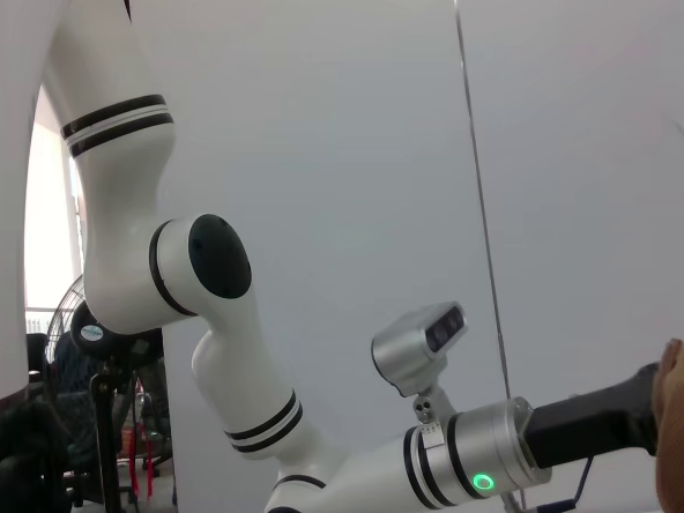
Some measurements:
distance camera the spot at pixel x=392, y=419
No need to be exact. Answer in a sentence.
The distance between the lens and the spot at pixel x=392, y=419 is 817 millimeters.

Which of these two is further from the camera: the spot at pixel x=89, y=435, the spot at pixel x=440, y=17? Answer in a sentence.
For the spot at pixel x=89, y=435 versus the spot at pixel x=440, y=17, the deeper object is the spot at pixel x=89, y=435.

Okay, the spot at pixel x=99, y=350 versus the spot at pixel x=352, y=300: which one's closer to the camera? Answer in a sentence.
Checking the spot at pixel x=99, y=350 against the spot at pixel x=352, y=300, the one with less depth is the spot at pixel x=352, y=300.

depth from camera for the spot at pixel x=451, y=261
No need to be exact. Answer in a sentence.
Seen from the camera, the spot at pixel x=451, y=261 lies at a depth of 819 millimeters.

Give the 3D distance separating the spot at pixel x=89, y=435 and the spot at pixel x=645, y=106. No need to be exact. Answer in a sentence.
The distance separating the spot at pixel x=89, y=435 and the spot at pixel x=645, y=106 is roughly 2665 millimeters.

